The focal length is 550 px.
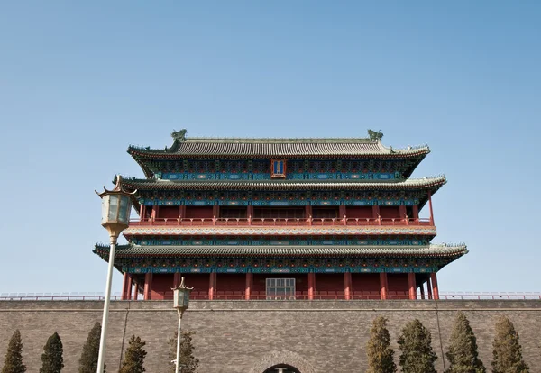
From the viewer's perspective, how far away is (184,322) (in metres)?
29.5

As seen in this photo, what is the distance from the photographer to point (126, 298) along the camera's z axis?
30.9 metres

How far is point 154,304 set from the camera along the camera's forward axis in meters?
30.0

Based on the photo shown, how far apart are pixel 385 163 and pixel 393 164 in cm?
54

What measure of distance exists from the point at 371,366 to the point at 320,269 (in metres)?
8.67

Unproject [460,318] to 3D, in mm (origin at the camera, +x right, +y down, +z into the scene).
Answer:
(8973, 6245, 26156)

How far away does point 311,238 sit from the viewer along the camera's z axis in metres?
34.2

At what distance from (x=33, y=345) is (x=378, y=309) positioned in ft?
60.0

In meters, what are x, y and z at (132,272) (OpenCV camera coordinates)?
(-8.23, 5.12, 32.91)

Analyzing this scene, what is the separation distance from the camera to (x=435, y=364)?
2827cm

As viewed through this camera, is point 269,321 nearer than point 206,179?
Yes

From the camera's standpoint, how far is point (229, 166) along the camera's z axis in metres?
36.8

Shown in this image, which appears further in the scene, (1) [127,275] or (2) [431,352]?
(1) [127,275]

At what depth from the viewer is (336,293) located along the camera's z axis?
33000 millimetres

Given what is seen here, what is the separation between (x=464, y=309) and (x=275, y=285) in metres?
10.8

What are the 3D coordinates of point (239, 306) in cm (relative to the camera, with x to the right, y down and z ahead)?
(-169, 654, 3008)

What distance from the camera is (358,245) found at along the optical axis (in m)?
33.9

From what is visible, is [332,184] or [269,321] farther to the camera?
[332,184]

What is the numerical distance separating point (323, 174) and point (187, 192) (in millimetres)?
9047

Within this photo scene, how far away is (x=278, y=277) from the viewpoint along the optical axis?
3356cm

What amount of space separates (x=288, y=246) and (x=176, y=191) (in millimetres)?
8145
